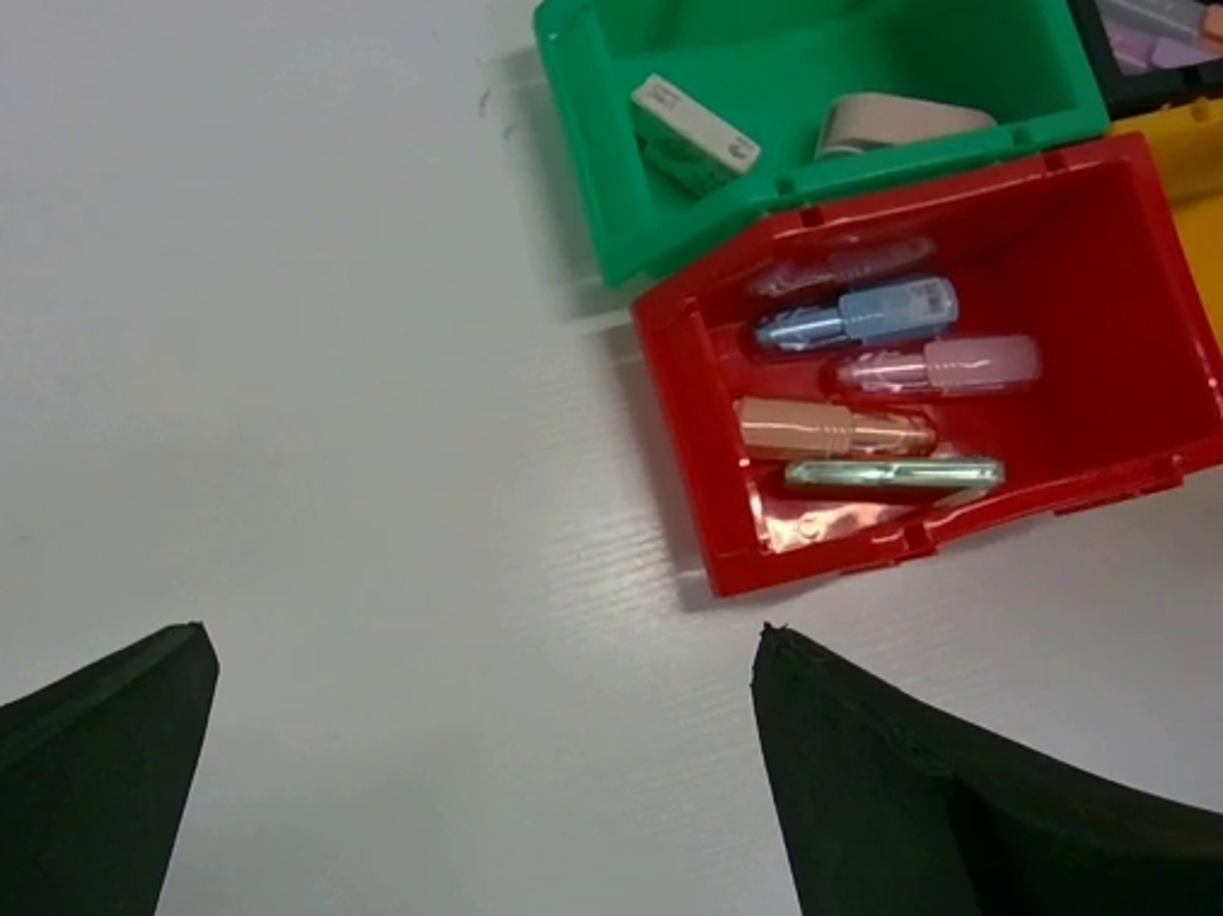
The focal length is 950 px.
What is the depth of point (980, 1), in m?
0.365
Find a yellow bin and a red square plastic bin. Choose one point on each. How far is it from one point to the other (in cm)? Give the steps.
Yellow bin: at (1219, 148), depth ≈ 35.9 cm
Red square plastic bin: at (1057, 245), depth ≈ 36.3 cm
Offset across the image ≈ 7.0 cm
Depth offset = 36.3 - 35.9 = 0.4 cm
Straight-line distance = √(offset across the image² + depth offset²) = √(7.0² + 0.4²) = 7.0 cm
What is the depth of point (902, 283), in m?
0.383
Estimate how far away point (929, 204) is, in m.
0.322
